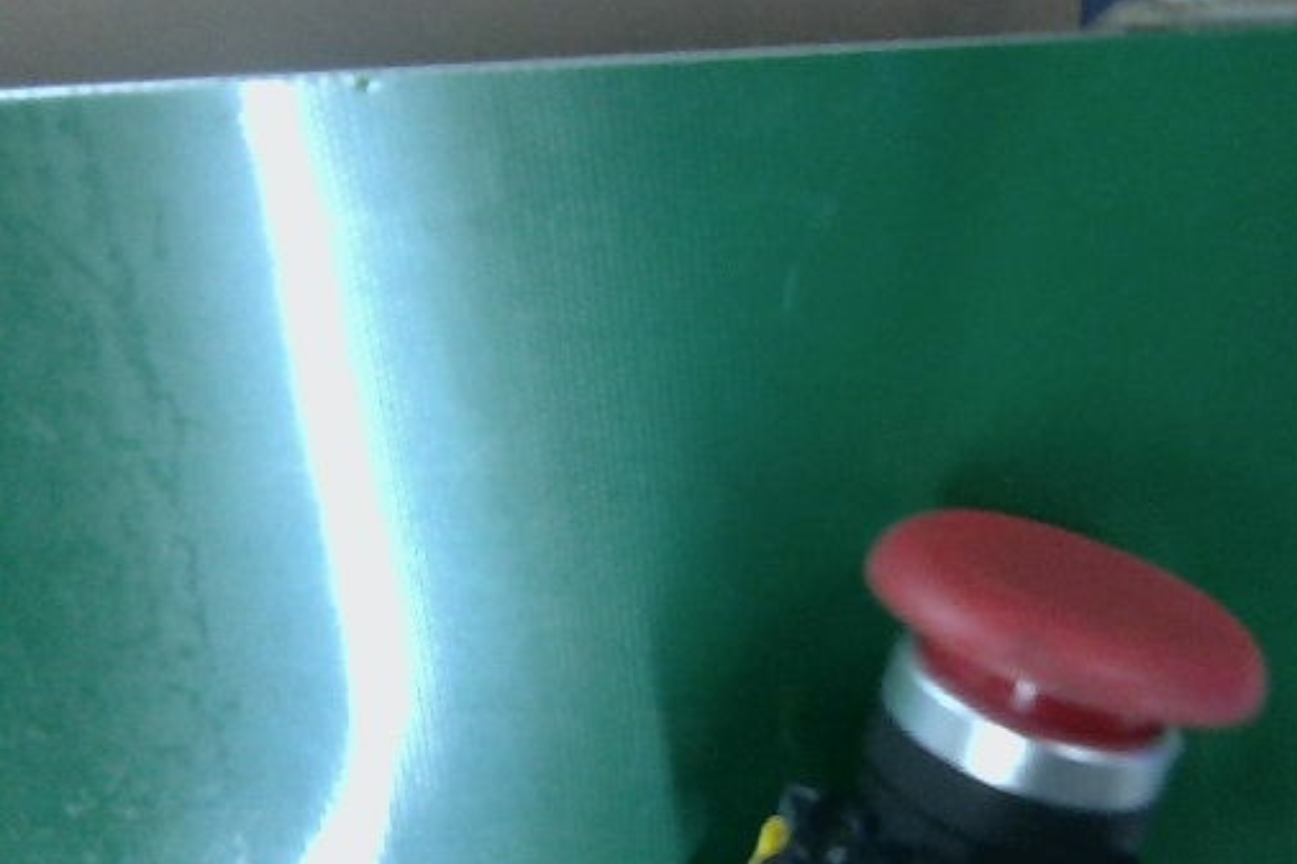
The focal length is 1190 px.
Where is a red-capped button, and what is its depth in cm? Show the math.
Location: (1070, 639)
Edges: (866, 565), (1257, 711)
Size in the image = sqrt((1257 - 866)**2 + (711 - 565)**2) = 417 px
Actual size ~ 4.3 cm
Depth = focal length * actual size / size in the image = 1190 * 4.3 / 417 = 12.3 cm
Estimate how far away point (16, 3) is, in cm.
19.4
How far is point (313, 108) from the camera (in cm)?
12.8
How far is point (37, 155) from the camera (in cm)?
13.1
